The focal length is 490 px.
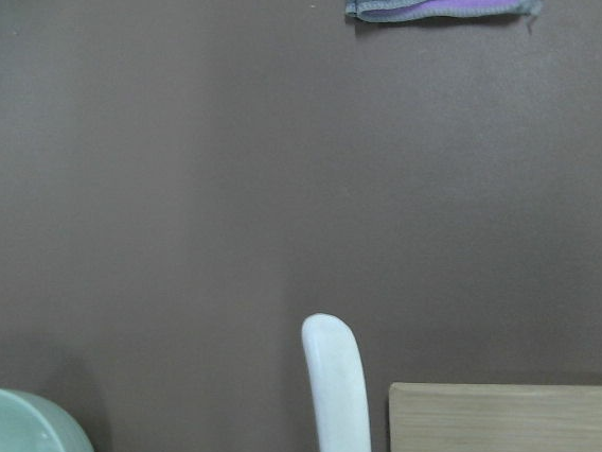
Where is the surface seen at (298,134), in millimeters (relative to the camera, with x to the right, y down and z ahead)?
(-2, -63, 334)

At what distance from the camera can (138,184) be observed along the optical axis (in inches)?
14.05

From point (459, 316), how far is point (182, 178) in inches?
8.14

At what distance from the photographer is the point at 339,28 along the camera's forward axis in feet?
1.117

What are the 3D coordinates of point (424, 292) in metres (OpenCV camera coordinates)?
(0.075, 0.040, 0.297)

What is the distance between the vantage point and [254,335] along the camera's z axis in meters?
0.317

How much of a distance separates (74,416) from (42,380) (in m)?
0.037

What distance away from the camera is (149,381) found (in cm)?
32.8

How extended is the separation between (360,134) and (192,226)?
131 millimetres

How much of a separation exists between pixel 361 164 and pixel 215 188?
10.2 cm

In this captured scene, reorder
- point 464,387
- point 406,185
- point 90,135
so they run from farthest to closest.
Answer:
point 90,135 → point 406,185 → point 464,387

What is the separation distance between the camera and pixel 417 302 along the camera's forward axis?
29.7cm

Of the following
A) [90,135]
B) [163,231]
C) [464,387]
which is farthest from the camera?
[90,135]

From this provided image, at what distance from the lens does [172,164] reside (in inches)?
13.90

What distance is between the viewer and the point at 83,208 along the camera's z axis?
0.364 meters

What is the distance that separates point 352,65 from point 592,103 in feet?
0.494

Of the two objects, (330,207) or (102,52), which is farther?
(102,52)

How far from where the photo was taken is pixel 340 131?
327 mm

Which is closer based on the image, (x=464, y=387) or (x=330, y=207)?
(x=464, y=387)

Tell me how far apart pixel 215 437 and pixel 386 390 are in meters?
0.113

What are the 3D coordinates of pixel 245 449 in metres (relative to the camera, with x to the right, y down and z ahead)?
(-0.035, 0.139, 0.306)

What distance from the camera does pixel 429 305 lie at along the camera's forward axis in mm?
295

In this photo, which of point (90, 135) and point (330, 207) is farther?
point (90, 135)
